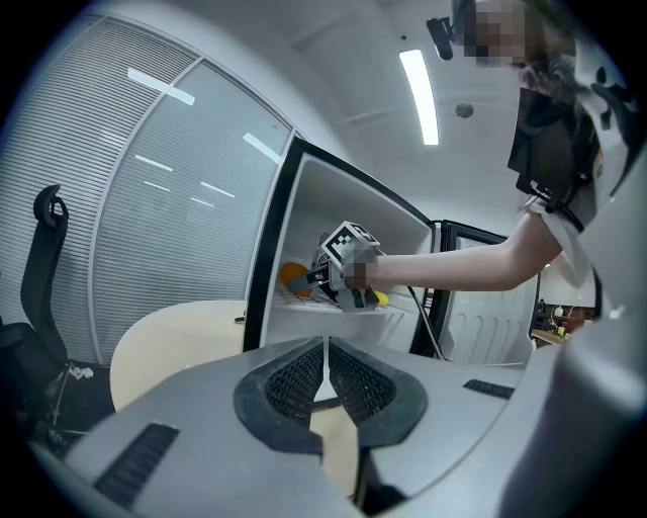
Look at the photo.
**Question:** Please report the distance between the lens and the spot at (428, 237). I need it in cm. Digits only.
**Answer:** 36.2

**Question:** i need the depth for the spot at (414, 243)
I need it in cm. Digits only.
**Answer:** 39.0

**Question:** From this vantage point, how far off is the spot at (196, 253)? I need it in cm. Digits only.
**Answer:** 83.8

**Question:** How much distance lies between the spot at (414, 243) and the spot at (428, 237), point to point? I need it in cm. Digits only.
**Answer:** 4.0

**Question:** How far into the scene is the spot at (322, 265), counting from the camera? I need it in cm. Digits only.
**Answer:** 29.5

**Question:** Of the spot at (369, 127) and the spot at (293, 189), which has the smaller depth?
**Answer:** spot at (293, 189)

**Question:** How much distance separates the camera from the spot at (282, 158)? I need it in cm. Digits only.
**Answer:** 124.9

